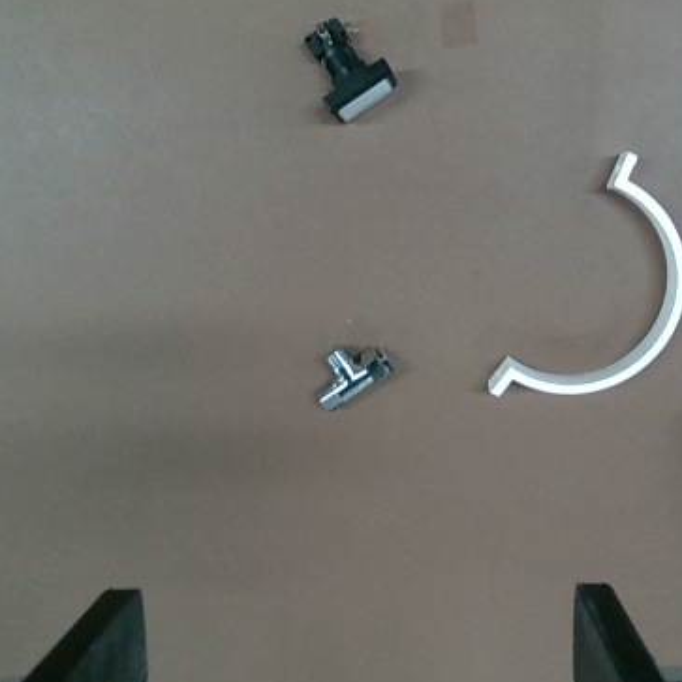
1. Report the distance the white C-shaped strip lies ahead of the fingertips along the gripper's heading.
Along the tool axis, the white C-shaped strip sits beyond the tool tip by 36.7 cm.
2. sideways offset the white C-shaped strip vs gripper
Measured left/right from the fingertips, the white C-shaped strip sits 13.2 cm to the right.
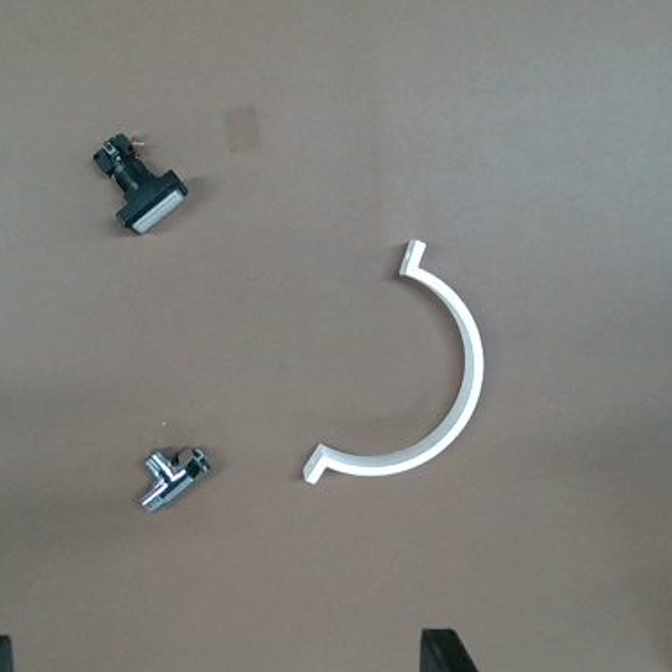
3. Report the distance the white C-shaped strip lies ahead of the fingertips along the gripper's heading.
Along the tool axis, the white C-shaped strip sits beyond the tool tip by 35.7 cm.
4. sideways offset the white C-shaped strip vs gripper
Measured left/right from the fingertips, the white C-shaped strip sits 5.7 cm to the right.
